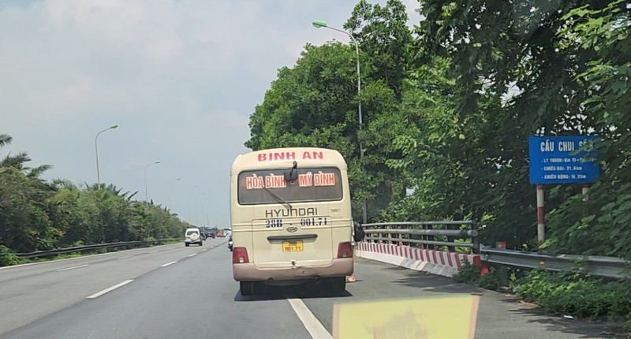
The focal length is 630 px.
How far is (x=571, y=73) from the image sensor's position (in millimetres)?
12055

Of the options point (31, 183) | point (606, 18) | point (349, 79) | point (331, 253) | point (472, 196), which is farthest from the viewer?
point (31, 183)

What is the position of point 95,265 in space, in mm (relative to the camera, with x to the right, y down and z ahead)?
(-9109, 3960, 26016)

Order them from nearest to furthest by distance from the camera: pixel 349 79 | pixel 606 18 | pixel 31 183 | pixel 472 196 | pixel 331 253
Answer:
pixel 606 18
pixel 331 253
pixel 472 196
pixel 349 79
pixel 31 183

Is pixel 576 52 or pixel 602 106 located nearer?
pixel 602 106

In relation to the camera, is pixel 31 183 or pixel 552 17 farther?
pixel 31 183

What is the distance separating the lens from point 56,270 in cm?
2381

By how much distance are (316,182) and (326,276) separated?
174 cm

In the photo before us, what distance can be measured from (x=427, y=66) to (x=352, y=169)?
15.8 m

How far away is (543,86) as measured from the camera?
489 inches

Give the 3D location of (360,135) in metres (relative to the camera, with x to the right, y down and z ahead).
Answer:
(2.27, -1.71, 31.47)

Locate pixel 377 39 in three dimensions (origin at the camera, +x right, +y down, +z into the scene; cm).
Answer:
(344, -726, 3500)

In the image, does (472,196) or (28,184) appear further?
(28,184)

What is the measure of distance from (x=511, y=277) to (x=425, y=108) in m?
6.59

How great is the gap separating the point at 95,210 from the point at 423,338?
5326 cm

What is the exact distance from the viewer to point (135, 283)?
1564cm

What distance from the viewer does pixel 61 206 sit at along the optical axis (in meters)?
44.8

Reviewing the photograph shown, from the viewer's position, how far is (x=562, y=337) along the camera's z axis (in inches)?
277

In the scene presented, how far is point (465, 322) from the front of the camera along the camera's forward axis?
4.20 metres

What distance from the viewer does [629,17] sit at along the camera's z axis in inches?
343

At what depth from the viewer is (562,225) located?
10.4 m

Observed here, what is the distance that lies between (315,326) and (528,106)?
23.0 ft

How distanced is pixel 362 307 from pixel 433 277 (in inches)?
414
